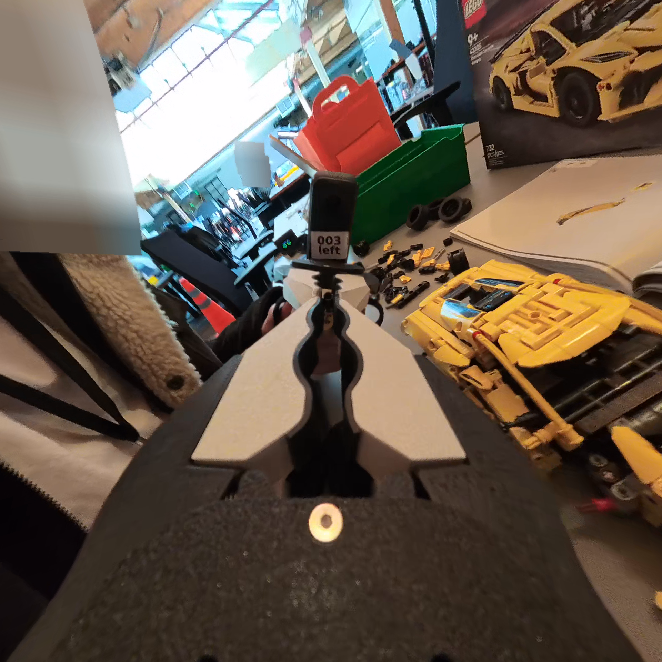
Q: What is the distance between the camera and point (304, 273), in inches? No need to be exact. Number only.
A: 9
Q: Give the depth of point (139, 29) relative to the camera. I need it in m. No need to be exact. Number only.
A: 3.51
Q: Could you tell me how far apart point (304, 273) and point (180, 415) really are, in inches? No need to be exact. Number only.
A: 7
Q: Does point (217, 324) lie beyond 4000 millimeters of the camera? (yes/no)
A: No.
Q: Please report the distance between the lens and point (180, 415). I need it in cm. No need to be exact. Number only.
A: 7
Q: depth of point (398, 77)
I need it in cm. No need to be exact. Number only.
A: 348
